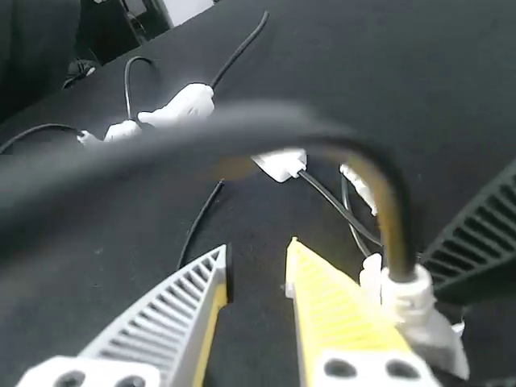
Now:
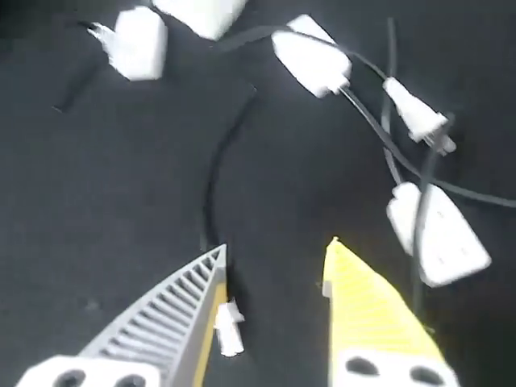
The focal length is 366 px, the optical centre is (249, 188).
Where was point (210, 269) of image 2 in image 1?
on the gripper
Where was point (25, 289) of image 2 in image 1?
out of view
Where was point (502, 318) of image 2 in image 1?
out of view
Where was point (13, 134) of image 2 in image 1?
out of view
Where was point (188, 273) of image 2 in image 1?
on the gripper
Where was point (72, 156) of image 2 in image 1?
[44, 266]
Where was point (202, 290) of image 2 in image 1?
on the gripper
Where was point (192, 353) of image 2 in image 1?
on the gripper
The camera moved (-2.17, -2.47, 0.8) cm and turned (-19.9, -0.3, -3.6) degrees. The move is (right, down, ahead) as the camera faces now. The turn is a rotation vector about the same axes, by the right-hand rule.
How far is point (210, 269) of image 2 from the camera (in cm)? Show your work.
In image 1: it moves with the camera, so can't triangulate
Depth ≈ 11.1 cm
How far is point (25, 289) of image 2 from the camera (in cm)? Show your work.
In image 1: out of view, so can't triangulate
Depth ≈ 24.7 cm
